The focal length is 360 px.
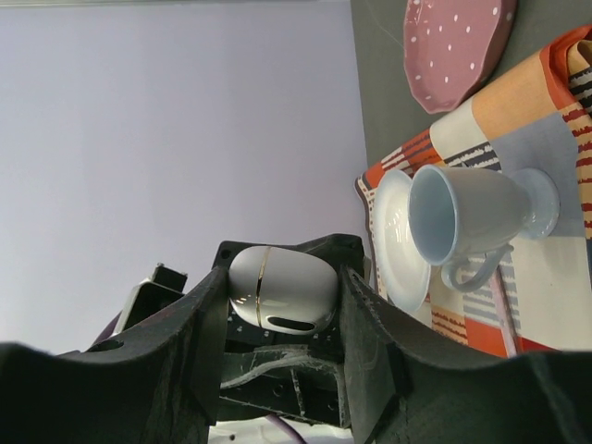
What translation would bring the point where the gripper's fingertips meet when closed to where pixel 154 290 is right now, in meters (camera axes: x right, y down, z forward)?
(-0.091, 0.024, 0.093)

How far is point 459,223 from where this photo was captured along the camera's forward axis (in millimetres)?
269

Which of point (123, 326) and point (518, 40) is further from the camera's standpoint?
point (518, 40)

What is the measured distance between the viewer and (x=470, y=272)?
309 millimetres

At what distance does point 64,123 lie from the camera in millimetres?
737

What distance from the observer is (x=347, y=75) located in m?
0.814

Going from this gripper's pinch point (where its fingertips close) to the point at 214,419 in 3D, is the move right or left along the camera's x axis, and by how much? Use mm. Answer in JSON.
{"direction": "left", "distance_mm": 20}

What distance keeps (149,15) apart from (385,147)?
0.576 metres

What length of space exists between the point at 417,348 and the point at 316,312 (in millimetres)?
66

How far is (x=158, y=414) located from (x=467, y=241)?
0.871 ft

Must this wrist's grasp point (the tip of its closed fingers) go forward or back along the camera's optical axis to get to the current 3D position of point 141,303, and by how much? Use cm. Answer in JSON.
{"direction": "forward", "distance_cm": 8.6}

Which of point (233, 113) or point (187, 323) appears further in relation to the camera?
point (233, 113)

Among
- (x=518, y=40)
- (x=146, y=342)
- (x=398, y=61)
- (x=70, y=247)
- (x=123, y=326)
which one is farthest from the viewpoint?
(x=70, y=247)

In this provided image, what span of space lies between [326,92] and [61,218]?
0.619 meters

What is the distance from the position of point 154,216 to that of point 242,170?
0.209 meters

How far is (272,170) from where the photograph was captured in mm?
789

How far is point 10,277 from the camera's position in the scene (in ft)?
2.351

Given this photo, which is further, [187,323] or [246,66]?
[246,66]

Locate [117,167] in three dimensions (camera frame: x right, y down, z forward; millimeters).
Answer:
(-369, -119, 748)

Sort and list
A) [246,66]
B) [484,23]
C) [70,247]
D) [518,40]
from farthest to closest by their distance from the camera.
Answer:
[246,66], [70,247], [484,23], [518,40]

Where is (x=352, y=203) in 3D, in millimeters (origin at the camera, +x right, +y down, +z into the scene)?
(127, -49, 809)

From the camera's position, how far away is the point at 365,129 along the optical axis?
743 millimetres

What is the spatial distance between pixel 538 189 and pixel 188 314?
31.3 cm

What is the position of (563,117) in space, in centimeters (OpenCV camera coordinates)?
(19.4, -7.8, 26.0)

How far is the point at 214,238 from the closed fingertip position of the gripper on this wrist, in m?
0.643

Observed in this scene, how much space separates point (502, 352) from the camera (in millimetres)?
372

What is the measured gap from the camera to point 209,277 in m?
0.129
